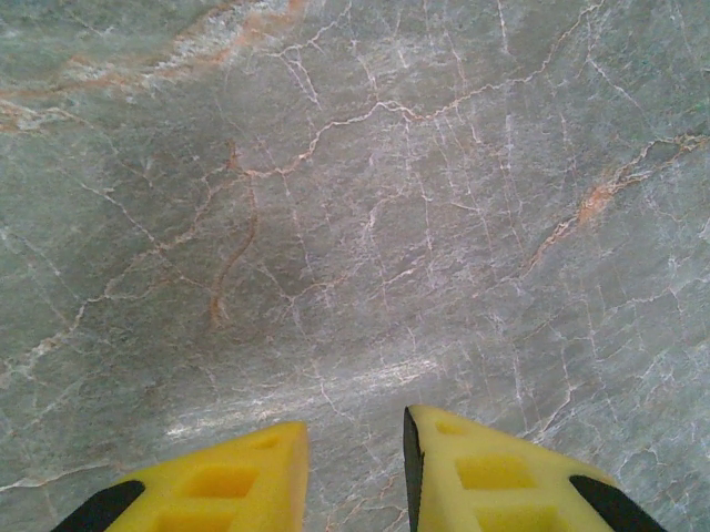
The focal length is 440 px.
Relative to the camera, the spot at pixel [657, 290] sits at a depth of 0.168 m.
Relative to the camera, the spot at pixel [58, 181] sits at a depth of 0.090 m.
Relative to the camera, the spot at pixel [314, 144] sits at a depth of 0.106 m.
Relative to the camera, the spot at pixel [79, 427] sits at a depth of 0.104 m.
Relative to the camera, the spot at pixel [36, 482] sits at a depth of 0.104 m.
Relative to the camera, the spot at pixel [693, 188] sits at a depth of 0.160 m.
